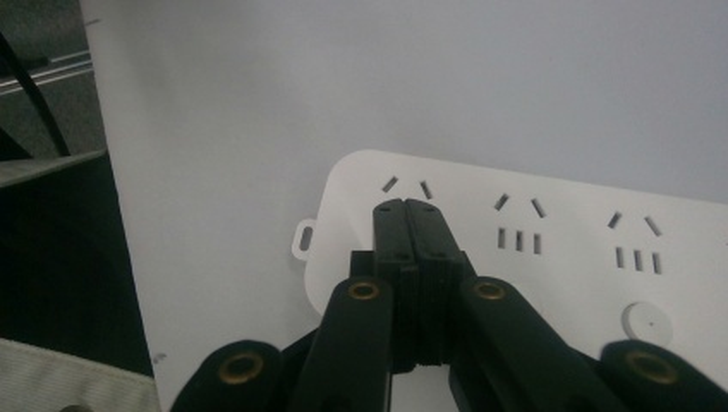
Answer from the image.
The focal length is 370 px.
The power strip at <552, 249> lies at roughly 13.3 cm from the camera.
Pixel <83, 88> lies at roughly 110.7 cm from the camera.
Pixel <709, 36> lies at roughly 21.8 cm from the camera.
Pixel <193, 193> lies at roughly 17.4 cm from the camera.
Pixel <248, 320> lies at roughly 15.1 cm from the camera.
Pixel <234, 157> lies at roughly 18.2 cm from the camera.
